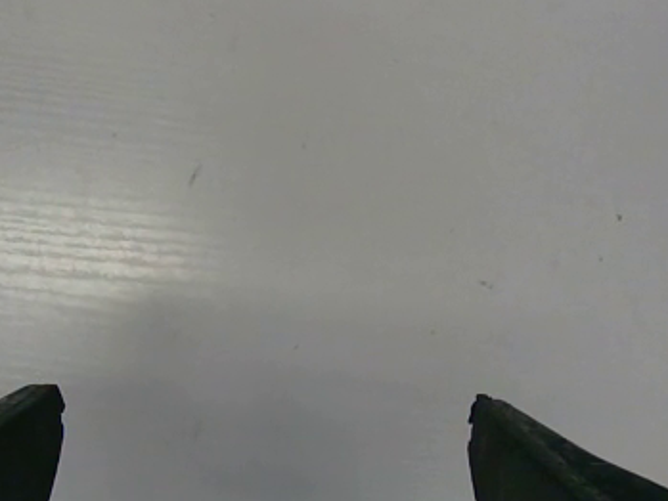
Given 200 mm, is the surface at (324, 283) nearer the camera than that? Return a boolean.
false
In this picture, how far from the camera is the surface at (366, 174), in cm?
around 34.6 cm
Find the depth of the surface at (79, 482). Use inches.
around 12.0 in
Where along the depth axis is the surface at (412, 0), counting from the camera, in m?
around 0.356 m
